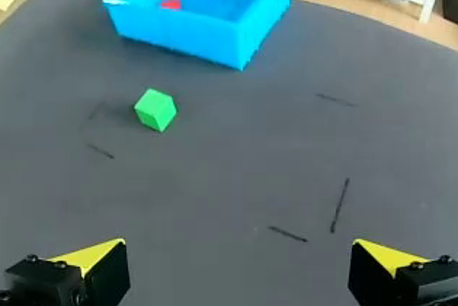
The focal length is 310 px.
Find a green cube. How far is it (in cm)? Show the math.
Position in the image: (153, 108)
Opposite edges: (145, 126), (166, 93)
Apparent size = √((166 − 145)² + (126 − 93)²) = 39 px
Real size ≈ 4.3 cm
Depth = focal length × real size ÷ apparent size = 310 × 4.3 ÷ 39 = 34.2 cm
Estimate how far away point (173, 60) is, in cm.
39.3
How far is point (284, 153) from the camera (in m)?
0.310
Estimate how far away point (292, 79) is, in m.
0.362
